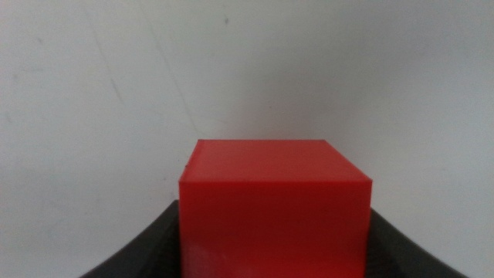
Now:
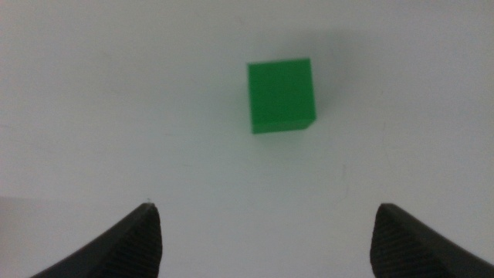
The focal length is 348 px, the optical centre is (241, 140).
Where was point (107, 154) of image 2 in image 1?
out of view
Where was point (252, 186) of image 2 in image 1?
out of view
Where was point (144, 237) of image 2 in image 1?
on the gripper
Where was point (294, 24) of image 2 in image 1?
out of view
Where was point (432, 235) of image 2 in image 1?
on the gripper
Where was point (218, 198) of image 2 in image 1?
out of view
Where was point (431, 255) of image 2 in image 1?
on the gripper
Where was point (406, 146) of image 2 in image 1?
out of view
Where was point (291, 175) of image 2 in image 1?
out of view
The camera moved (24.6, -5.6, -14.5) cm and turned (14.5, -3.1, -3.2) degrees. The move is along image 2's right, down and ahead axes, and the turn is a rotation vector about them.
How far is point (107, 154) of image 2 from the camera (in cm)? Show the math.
Same point in image 1: out of view, so can't triangulate
Depth by eye: about 31.0 cm
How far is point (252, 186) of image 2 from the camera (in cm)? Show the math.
Same point in image 1: out of view, so can't triangulate
Depth by eye: about 30.5 cm
